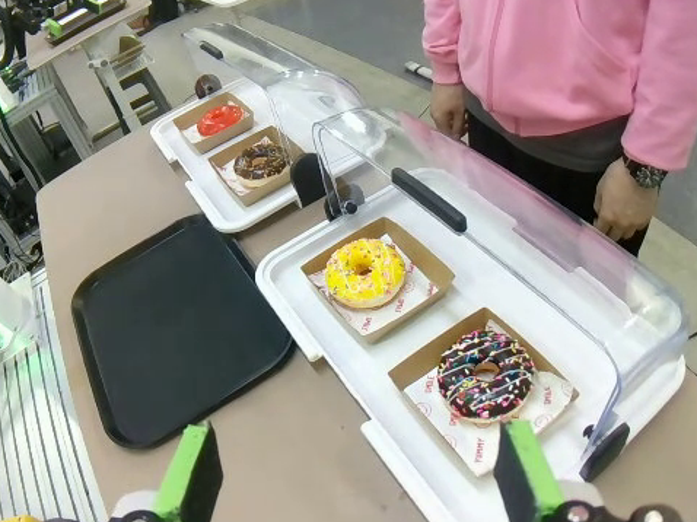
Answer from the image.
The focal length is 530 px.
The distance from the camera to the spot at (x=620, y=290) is 36.8 centimeters.
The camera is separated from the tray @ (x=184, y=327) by 65.7 centimeters.
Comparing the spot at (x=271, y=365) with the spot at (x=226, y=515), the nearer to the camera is the spot at (x=226, y=515).
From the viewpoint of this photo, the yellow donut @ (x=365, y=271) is 62.1 centimeters away.
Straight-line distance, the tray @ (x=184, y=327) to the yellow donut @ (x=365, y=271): 24.7 centimeters.
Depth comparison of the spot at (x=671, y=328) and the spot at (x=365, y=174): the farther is the spot at (x=365, y=174).
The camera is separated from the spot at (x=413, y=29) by 302.8 centimeters.
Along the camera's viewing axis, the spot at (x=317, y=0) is 377.7 centimeters out.
